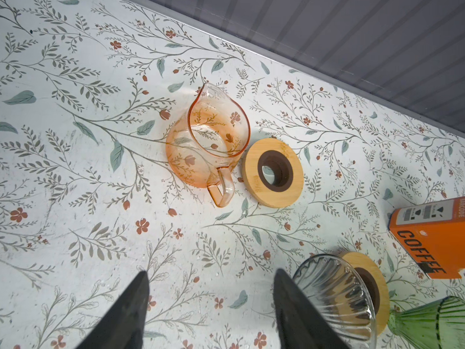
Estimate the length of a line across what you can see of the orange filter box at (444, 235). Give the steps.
Physical size ≈ 12.3 cm
Edge pixels: (438, 201), (452, 278)
Size in the image = √((452 − 438)² + (278 − 201)²) = 78 px
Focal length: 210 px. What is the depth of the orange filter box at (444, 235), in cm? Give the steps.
Depth = focal length × physical size ÷ size in the image = 210 × 12.3 ÷ 78 = 33.1 cm
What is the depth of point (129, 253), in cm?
24.6
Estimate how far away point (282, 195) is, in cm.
30.2
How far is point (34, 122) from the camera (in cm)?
25.6
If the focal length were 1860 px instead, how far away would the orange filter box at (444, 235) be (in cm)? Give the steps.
Depth = focal length × physical size ÷ size in the image = 1860 × 12.3 ÷ 78 = 293.3 cm
